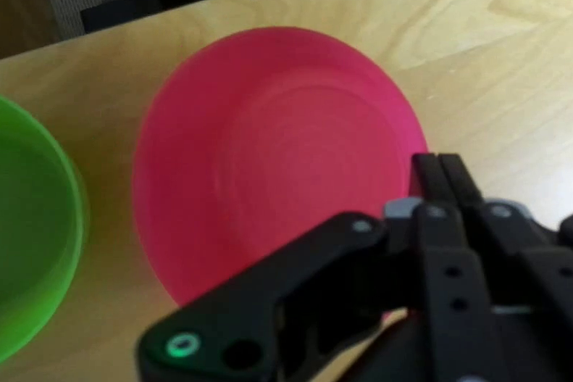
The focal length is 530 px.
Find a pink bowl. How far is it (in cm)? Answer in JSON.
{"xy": [279, 142], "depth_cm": 19.9}
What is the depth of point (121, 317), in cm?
25.6
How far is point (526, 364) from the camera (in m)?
0.083
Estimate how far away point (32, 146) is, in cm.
25.2
